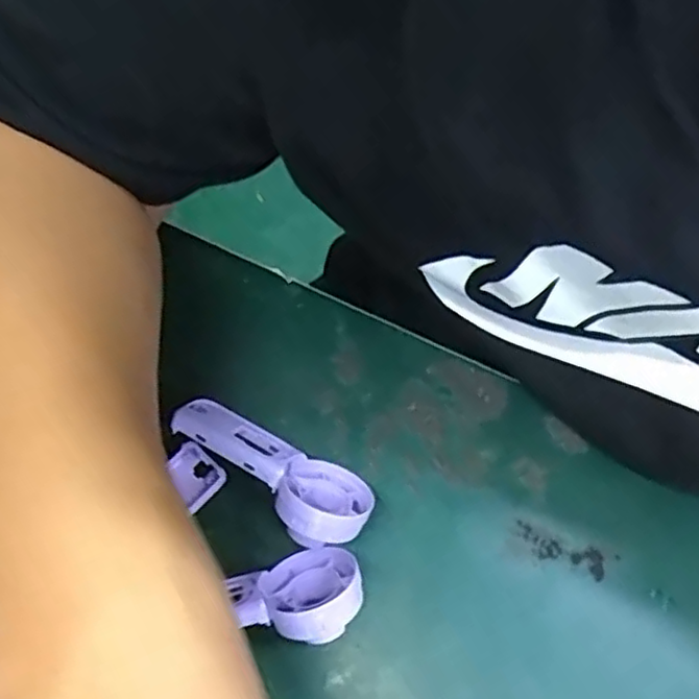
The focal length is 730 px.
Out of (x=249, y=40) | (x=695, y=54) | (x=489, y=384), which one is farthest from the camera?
(x=489, y=384)

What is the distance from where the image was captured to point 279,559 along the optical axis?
0.311m

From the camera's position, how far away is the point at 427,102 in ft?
0.756

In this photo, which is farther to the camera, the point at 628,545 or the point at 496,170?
the point at 628,545

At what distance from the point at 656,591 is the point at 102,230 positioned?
0.273 meters

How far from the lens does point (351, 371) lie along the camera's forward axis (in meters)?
0.345

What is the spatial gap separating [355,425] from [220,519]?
0.073 meters

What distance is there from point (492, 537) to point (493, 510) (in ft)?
0.040

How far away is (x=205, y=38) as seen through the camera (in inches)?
9.11

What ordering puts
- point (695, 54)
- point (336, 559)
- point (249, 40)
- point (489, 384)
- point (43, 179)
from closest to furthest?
1. point (695, 54)
2. point (249, 40)
3. point (43, 179)
4. point (336, 559)
5. point (489, 384)

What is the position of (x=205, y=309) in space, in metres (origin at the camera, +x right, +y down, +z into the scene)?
(-0.068, -0.019, 0.347)

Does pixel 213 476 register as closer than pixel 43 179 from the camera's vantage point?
No

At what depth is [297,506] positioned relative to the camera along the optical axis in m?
0.293

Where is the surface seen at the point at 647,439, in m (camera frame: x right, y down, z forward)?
(0.130, 0.040, 0.309)

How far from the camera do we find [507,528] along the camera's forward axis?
1.056 feet

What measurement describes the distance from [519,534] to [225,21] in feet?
0.772

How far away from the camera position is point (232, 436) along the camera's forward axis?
31.3cm

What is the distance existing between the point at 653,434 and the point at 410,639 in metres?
0.136

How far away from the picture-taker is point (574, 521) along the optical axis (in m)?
0.322

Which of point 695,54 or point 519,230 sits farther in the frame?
point 519,230

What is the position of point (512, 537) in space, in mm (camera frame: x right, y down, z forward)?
(74, 85, 321)

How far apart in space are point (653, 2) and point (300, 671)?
0.268 m

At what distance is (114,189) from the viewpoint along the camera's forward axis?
0.902 feet
